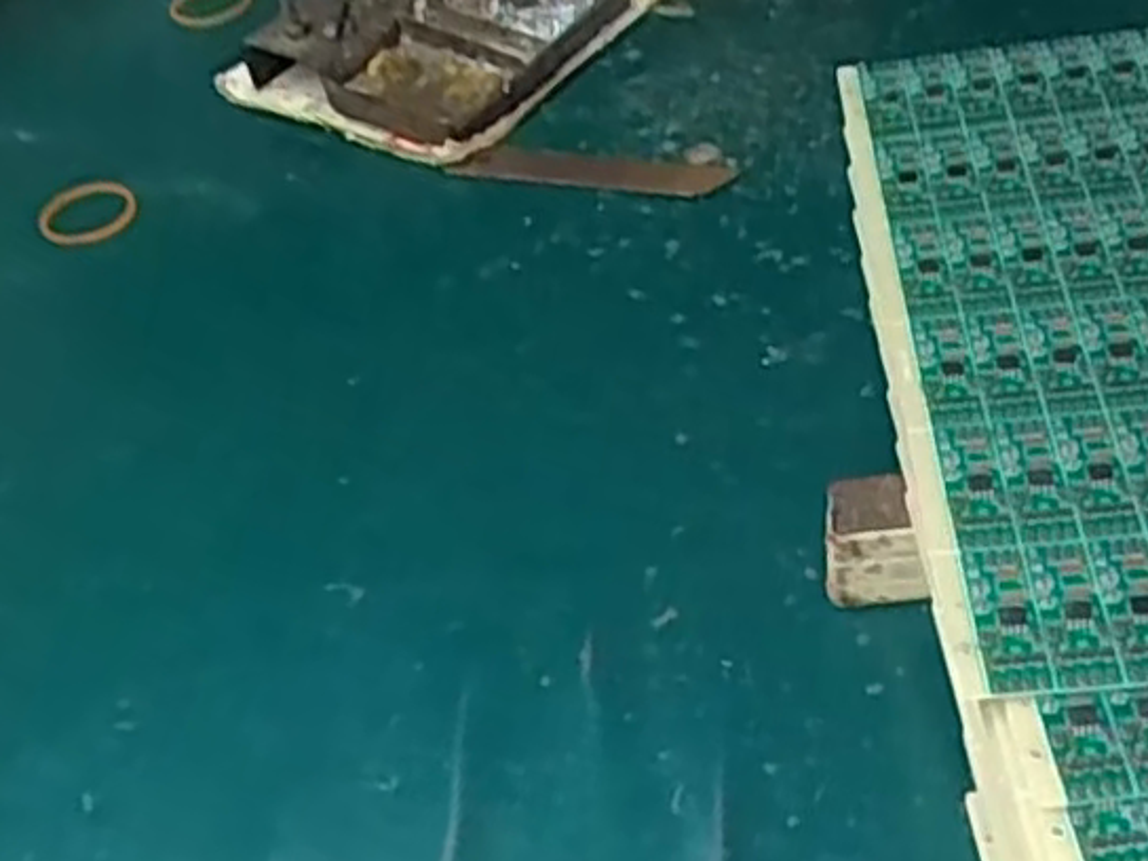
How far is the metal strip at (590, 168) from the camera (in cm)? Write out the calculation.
Edges: (465, 160), (730, 182)
True size ≈ 9.0 cm
Apparent size = sqrt((730 - 465)^2 + (182 - 160)^2) = 266 px
Focal length ≈ 1270 px
Distance = focal length * true size / apparent size = 1270 * 9.0 / 266 = 43.0 cm
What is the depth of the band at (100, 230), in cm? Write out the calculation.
Edges: (36, 225), (138, 201)
True size ≈ 3.6 cm
Apparent size = sqrt((138 - 36)^2 + (225 - 201)^2) = 105 px
Distance = focal length * true size / apparent size = 1270 * 3.6 / 105 = 43.5 cm
